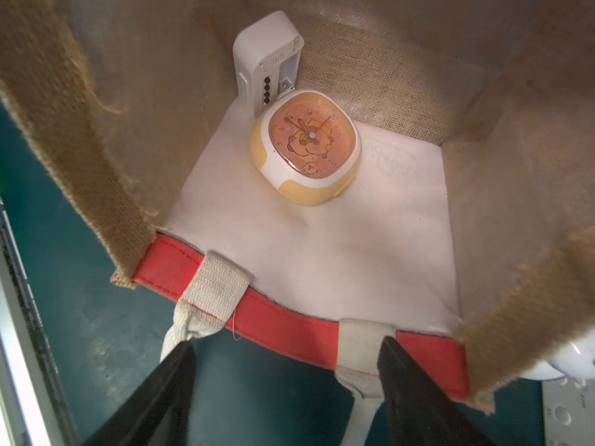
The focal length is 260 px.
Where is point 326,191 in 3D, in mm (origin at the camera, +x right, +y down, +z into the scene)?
(21, -22, 198)

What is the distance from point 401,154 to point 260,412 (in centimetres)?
23.4

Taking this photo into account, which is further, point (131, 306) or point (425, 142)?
point (425, 142)

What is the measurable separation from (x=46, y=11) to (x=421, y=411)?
0.15 meters

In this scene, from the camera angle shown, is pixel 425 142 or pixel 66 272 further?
pixel 425 142

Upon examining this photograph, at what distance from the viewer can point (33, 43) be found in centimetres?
6.6

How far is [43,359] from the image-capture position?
7.04 inches

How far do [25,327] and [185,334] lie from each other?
0.453 feet

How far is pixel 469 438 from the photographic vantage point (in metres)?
0.06

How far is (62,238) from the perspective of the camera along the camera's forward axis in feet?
0.69

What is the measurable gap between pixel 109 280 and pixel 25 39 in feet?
0.62

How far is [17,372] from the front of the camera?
172 millimetres

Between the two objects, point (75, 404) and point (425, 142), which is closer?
point (75, 404)

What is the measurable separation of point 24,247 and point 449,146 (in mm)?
376

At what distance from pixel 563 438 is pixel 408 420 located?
0.24 m

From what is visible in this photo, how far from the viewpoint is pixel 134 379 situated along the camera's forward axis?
0.610 feet

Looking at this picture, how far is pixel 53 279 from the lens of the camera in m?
0.20

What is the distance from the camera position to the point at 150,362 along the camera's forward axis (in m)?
0.19

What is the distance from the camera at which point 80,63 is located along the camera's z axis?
0.08 m

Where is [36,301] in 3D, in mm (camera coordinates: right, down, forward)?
(-209, 58, 190)

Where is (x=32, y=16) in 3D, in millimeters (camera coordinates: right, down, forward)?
(-73, -53, 64)
